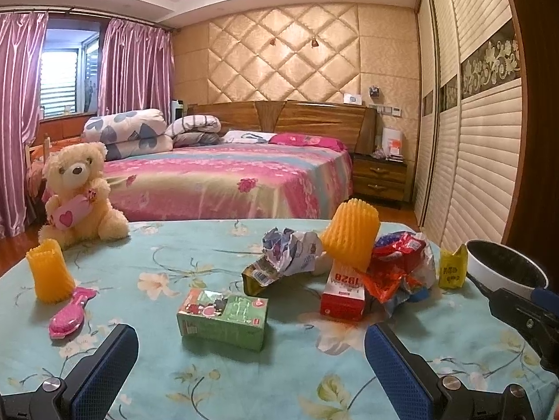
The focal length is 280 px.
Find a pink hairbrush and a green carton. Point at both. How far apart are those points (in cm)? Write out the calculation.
Pink hairbrush: at (70, 314), depth ≈ 32.7 cm
Green carton: at (223, 318), depth ≈ 30.0 cm
Offset across the image ≈ 22.6 cm
Depth offset = 32.7 - 30.0 = 2.7 cm
Total distance = √(offset across the image² + depth offset²) = √(22.6² + 2.7²) = 22.8 cm
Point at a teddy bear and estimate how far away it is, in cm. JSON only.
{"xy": [82, 196], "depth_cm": 52.6}
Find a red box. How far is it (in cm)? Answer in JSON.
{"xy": [342, 300], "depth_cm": 33.4}
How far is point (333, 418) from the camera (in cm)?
21.0
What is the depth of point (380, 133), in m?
2.11
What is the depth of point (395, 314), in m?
0.34
